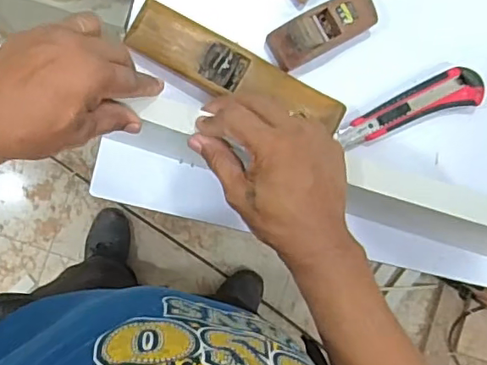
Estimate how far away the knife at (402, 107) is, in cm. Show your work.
Edge pixels: (336, 133), (484, 84)
True size parallel to the image plane ≈ 16.4 cm
Size in pixels = √((484 − 336)² + (133 − 84)²) = 156 px
Focal length ≈ 550 px
Depth = focal length × true size ÷ size in pixels = 550 × 16.4 ÷ 156 = 57.8 cm
